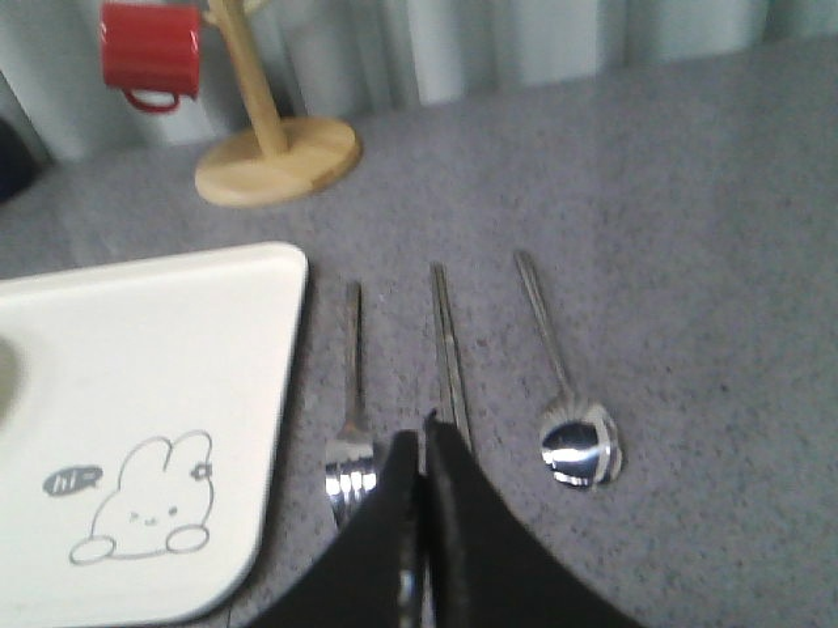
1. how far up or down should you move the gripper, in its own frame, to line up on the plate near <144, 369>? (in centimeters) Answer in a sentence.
The gripper's vertical error to the plate near <144, 369>, expressed in its own frame, is 11.0 centimeters down.
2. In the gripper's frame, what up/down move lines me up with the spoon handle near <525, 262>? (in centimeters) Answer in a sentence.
The up/down move of the end effector in its own frame that lines it up with the spoon handle near <525, 262> is 5.3 centimeters down.
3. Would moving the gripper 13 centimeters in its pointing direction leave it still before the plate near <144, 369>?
yes
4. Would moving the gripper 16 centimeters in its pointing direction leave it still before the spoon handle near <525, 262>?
yes
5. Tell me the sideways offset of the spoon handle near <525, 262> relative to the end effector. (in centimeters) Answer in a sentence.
The TCP must translate sideways to align with the spoon handle near <525, 262>, by 6.6 centimeters right.
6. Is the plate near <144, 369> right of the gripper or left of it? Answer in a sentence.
For alignment with the plate near <144, 369>, the direction of travel is left.
